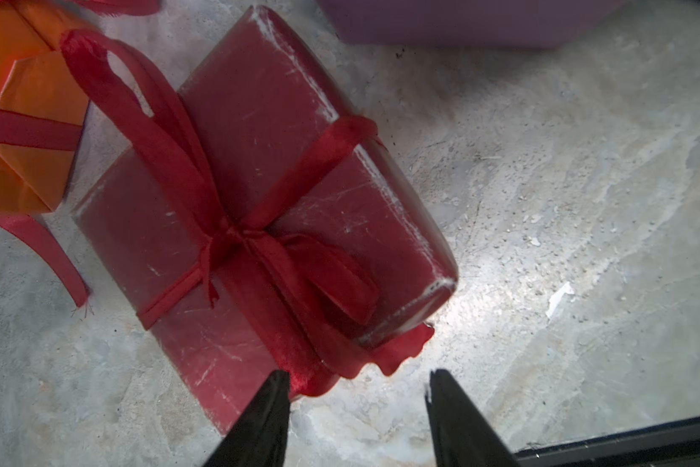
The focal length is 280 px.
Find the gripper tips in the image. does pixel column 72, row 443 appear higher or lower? lower
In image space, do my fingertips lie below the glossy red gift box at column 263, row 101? yes
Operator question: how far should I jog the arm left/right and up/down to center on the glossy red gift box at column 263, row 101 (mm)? left 39 mm, up 76 mm
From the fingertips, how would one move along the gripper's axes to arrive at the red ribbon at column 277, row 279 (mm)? left 33 mm, up 14 mm, forward 32 mm
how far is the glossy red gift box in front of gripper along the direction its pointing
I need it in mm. around 62 mm
